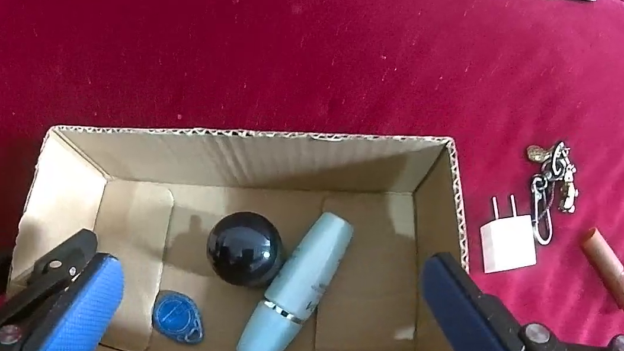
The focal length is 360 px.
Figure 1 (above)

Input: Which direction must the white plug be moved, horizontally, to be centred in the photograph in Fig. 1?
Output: Left
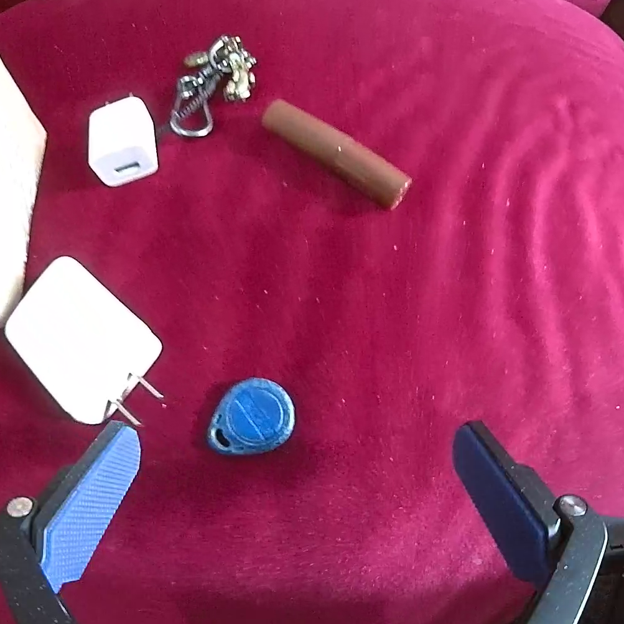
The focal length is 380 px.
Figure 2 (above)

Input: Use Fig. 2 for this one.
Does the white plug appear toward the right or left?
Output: Left
